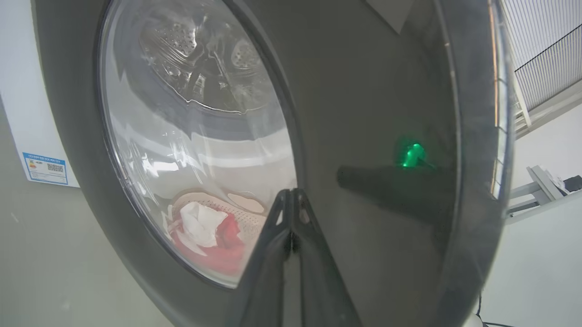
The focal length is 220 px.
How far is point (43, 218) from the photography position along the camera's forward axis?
502 millimetres

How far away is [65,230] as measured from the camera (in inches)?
20.28

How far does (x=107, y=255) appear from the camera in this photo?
0.535 meters

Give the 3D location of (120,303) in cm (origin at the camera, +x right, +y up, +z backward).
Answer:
(-39.4, -34.1, -49.4)

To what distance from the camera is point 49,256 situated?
0.470 metres

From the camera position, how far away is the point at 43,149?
38.9cm

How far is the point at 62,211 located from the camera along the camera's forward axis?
0.533 metres

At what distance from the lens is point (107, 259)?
0.533 meters

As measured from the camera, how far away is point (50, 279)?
448 millimetres

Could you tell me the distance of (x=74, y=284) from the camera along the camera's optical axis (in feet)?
1.529

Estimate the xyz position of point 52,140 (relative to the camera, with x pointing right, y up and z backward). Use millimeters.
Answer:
(-428, 31, -380)
